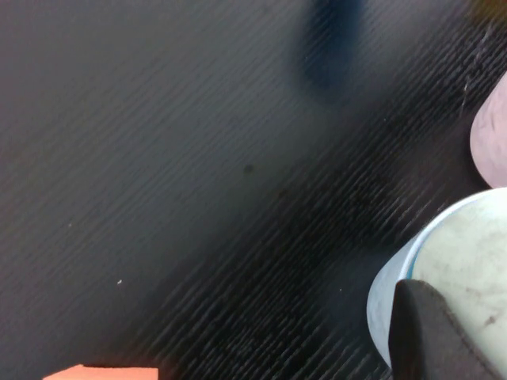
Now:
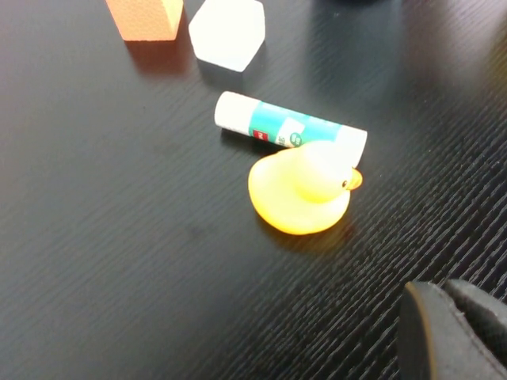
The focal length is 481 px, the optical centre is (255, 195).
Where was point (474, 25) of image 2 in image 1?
out of view
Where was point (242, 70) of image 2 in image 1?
out of view
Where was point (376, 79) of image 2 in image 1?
out of view
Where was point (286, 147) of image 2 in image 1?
out of view
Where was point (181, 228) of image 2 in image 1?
out of view
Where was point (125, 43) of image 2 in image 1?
out of view
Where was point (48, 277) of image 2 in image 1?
out of view
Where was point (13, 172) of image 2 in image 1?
out of view
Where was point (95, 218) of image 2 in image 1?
out of view
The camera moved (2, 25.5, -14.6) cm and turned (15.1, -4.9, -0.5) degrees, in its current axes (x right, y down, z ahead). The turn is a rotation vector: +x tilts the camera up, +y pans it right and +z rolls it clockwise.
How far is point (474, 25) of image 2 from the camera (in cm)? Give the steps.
In image 1: out of view, so can't triangulate
Depth by eye ≈ 30.2 cm
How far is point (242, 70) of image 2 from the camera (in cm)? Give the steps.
In image 1: out of view, so can't triangulate
Depth by eye ≈ 29.4 cm
